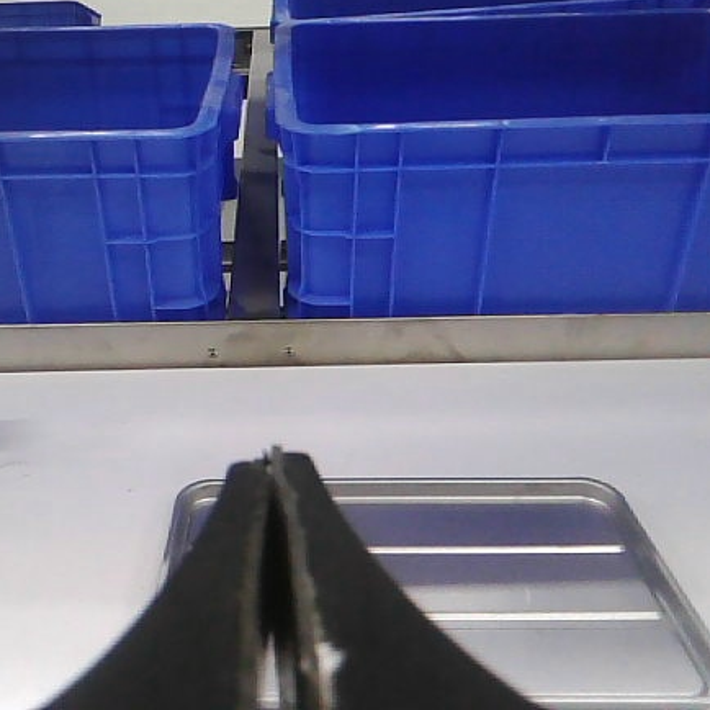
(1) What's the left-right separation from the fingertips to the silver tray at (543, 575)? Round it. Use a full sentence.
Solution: To be in line with the silver tray at (543, 575), the fingertips should slide 13 centimeters right.
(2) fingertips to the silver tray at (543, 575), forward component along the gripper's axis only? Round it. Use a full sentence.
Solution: For the fingertips to be even with the silver tray at (543, 575), the arm must advance 21 centimeters.
